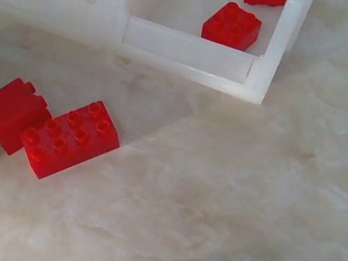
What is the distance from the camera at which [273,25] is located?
1.215ft

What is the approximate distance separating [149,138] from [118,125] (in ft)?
0.08

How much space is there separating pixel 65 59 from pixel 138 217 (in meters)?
0.15

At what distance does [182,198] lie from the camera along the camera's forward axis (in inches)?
11.66

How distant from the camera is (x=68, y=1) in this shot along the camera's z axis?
0.32 metres

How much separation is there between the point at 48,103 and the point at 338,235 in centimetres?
22.4

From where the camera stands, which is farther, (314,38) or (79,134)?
(314,38)

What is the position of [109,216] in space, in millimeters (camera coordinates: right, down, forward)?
(-43, 58, 287)

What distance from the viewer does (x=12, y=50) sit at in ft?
1.18

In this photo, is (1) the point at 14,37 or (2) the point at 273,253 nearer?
(2) the point at 273,253

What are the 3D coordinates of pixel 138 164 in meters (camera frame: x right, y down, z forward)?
(-0.025, 0.024, 0.308)

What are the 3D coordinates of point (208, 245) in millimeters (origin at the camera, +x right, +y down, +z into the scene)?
(22, 74, 281)

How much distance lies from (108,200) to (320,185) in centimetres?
14.2

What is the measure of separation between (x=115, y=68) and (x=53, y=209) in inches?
4.96

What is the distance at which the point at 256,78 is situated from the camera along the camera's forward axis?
0.982ft

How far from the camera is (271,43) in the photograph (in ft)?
0.96

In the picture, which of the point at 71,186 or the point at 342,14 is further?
the point at 342,14

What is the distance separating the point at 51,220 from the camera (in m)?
0.28

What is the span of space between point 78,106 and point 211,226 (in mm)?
134

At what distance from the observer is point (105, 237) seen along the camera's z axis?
11.02 inches

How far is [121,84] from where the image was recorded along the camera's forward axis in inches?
13.51

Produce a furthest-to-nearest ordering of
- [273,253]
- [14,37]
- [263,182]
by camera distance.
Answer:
[14,37], [263,182], [273,253]

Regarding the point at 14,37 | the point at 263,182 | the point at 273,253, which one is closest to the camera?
the point at 273,253
